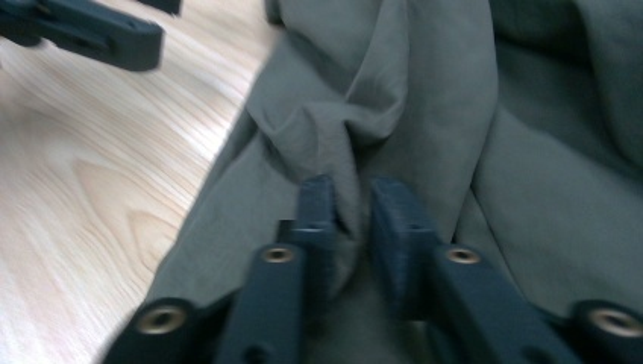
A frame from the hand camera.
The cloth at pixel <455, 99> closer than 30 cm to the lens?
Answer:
yes
